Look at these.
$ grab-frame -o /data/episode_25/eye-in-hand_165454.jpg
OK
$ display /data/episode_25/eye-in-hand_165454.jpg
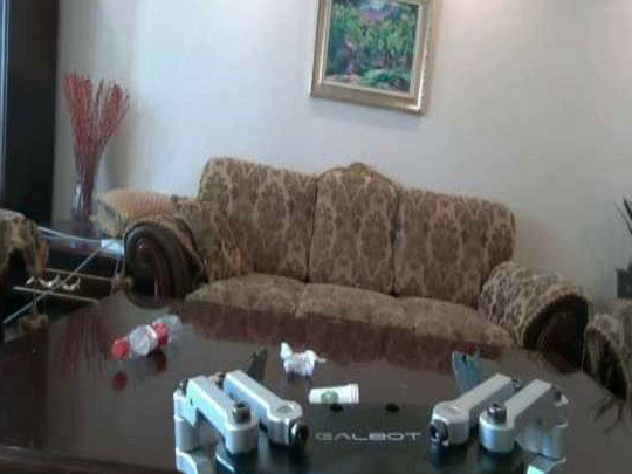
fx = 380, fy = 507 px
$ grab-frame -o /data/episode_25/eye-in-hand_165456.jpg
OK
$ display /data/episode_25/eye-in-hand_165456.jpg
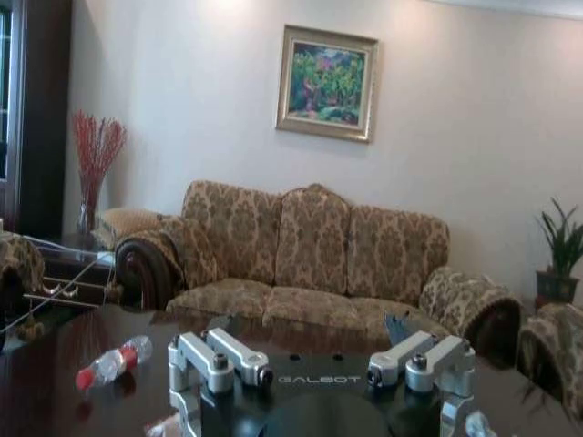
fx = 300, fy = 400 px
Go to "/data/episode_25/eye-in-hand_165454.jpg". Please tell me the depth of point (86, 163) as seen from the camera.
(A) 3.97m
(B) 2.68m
B
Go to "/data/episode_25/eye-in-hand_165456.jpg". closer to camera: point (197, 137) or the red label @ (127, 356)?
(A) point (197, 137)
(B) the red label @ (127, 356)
B
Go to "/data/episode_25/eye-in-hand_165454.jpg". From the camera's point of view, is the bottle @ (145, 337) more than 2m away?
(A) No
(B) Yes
A
